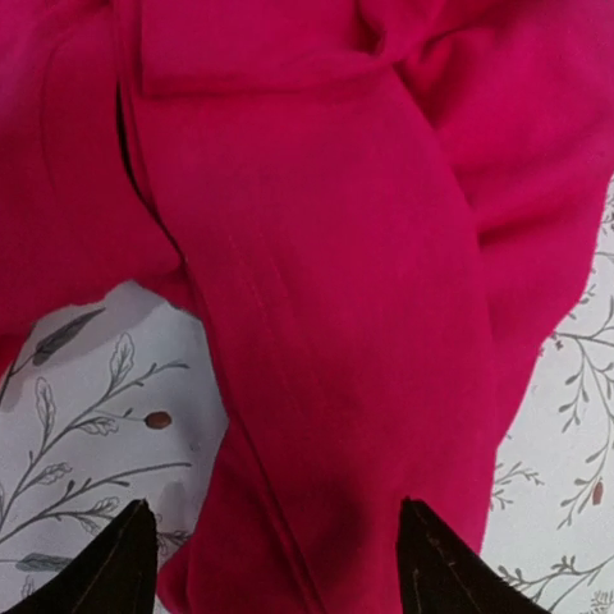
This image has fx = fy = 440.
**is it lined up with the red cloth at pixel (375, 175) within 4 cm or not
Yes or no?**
no

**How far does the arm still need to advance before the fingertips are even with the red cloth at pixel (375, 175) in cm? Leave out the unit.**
4.9

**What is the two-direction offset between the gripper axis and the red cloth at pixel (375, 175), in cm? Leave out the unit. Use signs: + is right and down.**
(2.5, -7.0)

